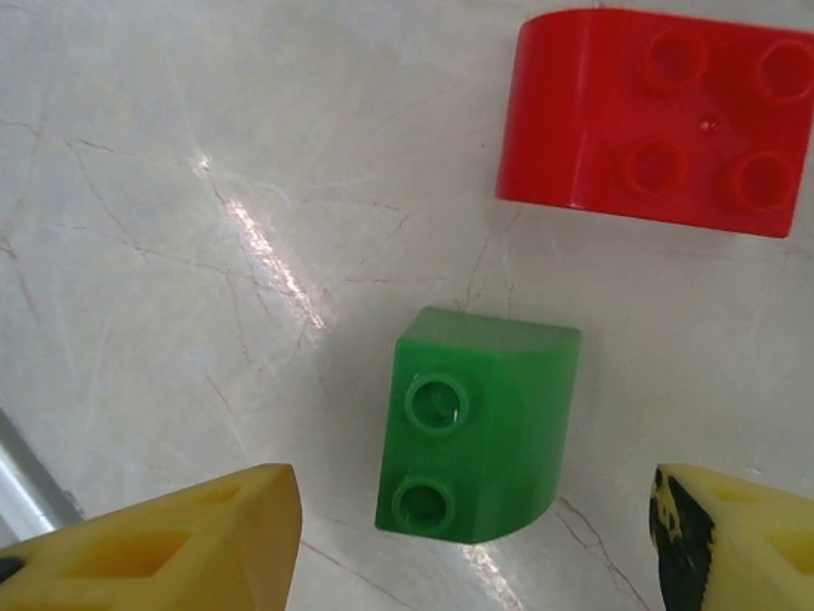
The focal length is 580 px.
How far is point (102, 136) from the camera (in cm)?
11.6
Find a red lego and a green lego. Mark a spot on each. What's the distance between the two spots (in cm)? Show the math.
Red lego: at (651, 117), depth ~ 8.9 cm
Green lego: at (483, 385), depth ~ 8.6 cm
Difference across the image ~ 4.8 cm
Depth difference = 8.9 - 8.6 = 0.3 cm
Distance = sqrt(difference across the image**2 + depth difference**2) = sqrt(4.8**2 + 0.3**2) = 4.8 cm
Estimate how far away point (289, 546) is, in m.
0.089
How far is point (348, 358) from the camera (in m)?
0.118
